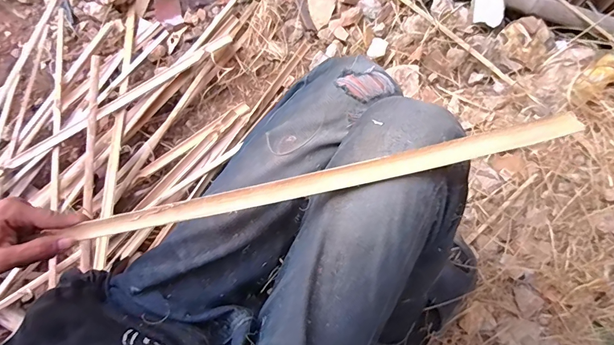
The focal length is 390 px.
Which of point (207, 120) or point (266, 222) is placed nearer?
point (266, 222)

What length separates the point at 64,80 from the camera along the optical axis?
34.64 inches

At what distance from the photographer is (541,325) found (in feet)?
2.494

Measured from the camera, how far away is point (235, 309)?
460mm

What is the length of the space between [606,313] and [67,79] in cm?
122.2

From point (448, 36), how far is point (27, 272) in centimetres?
102.6

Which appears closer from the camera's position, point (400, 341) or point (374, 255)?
point (374, 255)

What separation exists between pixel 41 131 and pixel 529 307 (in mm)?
1094

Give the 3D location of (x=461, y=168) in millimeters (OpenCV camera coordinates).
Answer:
(154, -4, 382)

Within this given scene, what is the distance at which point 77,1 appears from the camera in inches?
36.89

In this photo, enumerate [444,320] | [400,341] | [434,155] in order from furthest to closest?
[444,320], [400,341], [434,155]

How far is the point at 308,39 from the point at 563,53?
58.7cm

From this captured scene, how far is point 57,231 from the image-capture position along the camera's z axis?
1.390 ft

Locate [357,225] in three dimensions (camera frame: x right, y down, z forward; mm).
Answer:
(48, 50, 366)

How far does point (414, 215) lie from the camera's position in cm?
36.7

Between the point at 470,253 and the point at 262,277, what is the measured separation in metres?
0.448

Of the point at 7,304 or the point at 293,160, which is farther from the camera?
the point at 7,304

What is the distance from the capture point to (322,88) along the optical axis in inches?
17.78

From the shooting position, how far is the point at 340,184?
0.368m

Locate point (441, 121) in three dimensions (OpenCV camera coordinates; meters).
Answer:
(0.132, -0.051, 0.379)

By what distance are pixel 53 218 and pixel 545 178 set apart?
2.797 feet

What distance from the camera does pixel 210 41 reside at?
2.906 ft

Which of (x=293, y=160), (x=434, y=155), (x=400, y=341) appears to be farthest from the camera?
(x=400, y=341)
